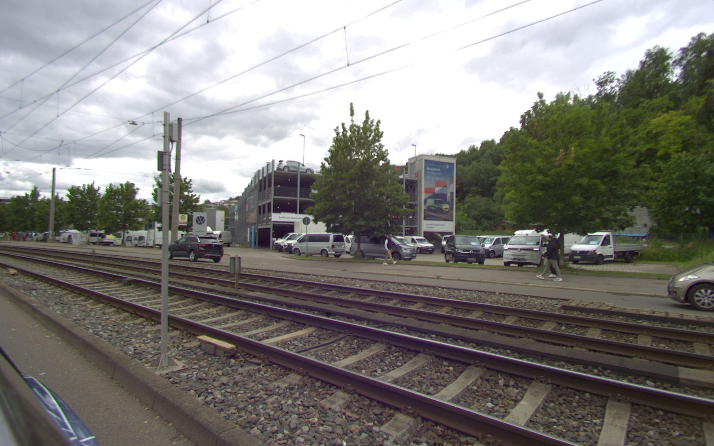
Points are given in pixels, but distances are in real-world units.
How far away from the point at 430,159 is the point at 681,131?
40.8 metres

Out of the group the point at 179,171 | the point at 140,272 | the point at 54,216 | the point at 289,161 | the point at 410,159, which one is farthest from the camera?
the point at 54,216

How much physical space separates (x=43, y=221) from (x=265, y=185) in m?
38.8

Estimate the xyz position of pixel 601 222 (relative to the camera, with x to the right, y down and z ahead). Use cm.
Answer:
(1032, 4, 1534)

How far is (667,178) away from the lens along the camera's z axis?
1228 inches

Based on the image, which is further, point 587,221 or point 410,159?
point 410,159

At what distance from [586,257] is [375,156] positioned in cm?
1666

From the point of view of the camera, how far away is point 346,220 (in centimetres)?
2228

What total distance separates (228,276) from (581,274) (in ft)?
46.8

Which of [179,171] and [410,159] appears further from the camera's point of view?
[410,159]

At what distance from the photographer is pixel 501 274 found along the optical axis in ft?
53.2

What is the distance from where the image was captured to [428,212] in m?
44.6

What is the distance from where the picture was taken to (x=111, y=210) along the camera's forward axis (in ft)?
147

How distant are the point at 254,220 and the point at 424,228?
2148 cm

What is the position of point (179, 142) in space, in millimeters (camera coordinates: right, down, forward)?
(-14493, -6525, 31246)

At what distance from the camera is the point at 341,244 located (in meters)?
30.2

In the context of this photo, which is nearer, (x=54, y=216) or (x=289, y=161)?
(x=289, y=161)

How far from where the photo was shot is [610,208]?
1576 cm

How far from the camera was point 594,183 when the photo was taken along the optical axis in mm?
15463

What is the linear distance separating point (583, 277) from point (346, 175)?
43.5 feet

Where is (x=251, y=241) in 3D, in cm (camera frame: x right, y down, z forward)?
(-1287, 244, 4786)

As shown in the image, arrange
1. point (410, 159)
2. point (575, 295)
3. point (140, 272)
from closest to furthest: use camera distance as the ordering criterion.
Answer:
point (575, 295) < point (140, 272) < point (410, 159)

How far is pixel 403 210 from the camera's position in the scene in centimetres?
2377
